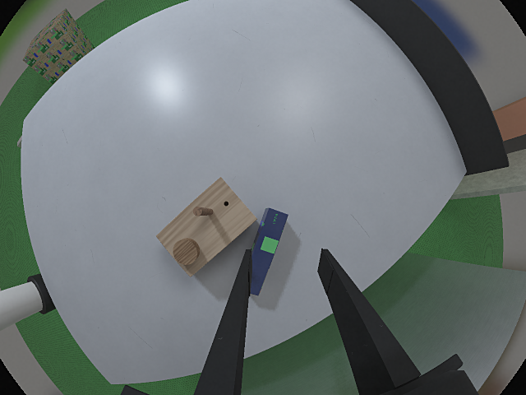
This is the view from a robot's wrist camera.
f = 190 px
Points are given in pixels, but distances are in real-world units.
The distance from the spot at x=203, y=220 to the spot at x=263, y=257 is 77 mm.
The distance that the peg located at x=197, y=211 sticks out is 58 mm.
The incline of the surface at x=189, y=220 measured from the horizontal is 0 degrees.
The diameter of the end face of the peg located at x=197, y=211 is 7 mm.
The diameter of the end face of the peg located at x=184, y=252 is 27 mm.
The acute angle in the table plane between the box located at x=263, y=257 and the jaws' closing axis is 72 degrees.
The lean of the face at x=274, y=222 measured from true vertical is 90 degrees.
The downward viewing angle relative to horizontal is 82 degrees.
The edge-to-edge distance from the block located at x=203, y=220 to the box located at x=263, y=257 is 8 mm.
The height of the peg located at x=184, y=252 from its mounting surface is 13 mm.
